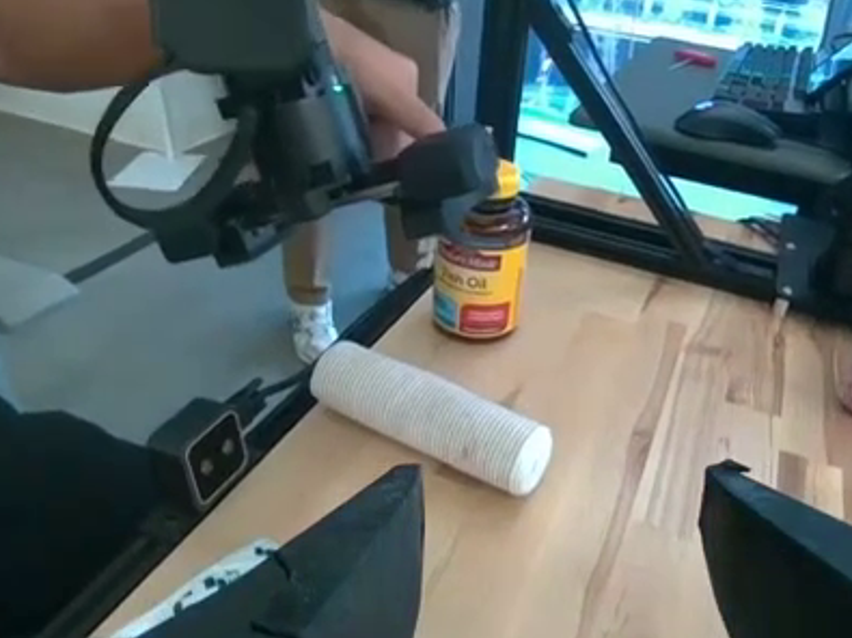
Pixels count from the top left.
Q: How wide is the white roll seen at (387, 393) where the fingers would close on it? A rough figure will do. Tell me briefly.
A: 5 centimeters, roughly.
Q: Please report the distance between the lens and the bottle seen at (482, 261). A rough figure will do. Tell me briefly.
A: 53 centimeters.
Q: How long is the white roll seen at (387, 393) from one end to the other? A rough figure will do. Tell me briefly.
A: Probably 17 centimeters.
Q: depth of the white roll seen at (387, 393)
A rough figure will do. Tell me briefly.
A: Close to 45 centimeters.
